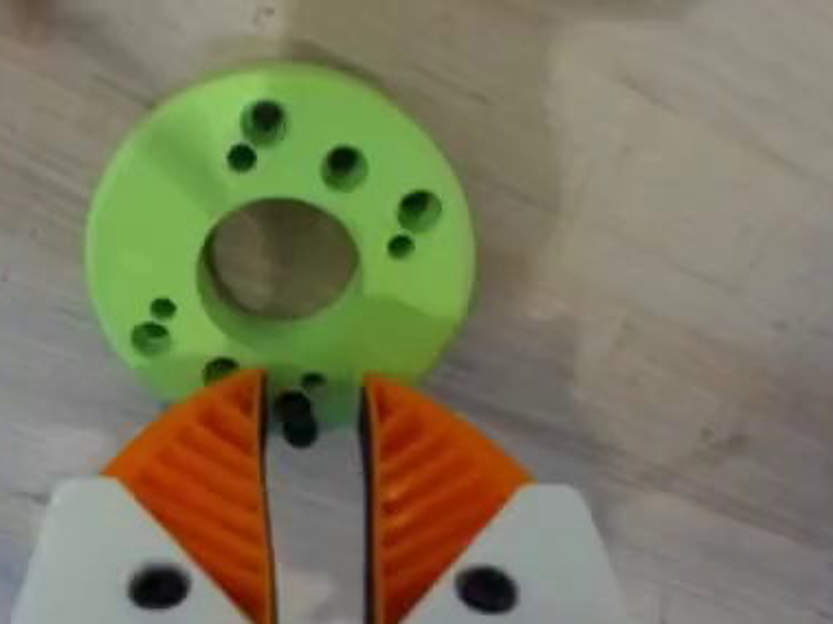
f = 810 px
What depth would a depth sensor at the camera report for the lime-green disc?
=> 17.0 cm
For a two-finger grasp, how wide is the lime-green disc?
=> 8.6 cm
